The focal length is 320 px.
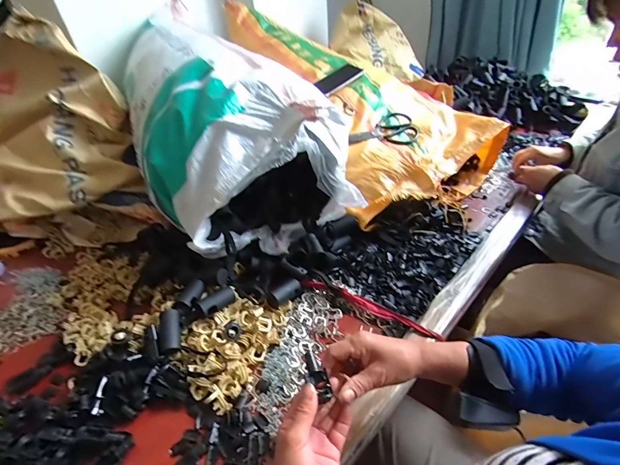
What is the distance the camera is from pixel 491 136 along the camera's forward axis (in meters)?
0.778

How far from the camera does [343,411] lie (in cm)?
35.3

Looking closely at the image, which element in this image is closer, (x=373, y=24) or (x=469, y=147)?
(x=469, y=147)

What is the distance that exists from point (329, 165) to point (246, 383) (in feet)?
1.250

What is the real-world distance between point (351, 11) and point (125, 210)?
1178 mm

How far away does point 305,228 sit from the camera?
635 millimetres

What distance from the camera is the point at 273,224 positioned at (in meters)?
0.637

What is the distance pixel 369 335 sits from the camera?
14.45 inches

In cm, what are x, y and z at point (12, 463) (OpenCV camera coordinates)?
(-37.1, 28.8, 39.7)

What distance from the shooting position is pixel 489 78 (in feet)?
3.753

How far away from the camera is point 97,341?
0.545m

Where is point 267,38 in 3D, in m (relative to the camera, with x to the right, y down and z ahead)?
(-0.141, -0.641, 1.051)

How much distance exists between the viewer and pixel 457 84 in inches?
45.38

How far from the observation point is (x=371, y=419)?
0.419 metres

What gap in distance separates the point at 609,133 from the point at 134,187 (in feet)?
3.464

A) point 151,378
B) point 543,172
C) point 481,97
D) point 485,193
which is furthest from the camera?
point 481,97

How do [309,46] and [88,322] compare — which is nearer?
[88,322]

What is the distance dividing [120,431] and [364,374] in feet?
1.153

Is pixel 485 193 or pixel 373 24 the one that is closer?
pixel 485 193

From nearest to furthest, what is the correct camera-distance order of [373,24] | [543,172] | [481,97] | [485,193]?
[543,172]
[485,193]
[481,97]
[373,24]

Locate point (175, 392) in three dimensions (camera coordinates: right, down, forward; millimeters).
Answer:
(-195, 233, 463)

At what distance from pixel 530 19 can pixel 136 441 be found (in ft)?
6.804

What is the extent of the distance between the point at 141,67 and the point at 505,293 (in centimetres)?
94.9
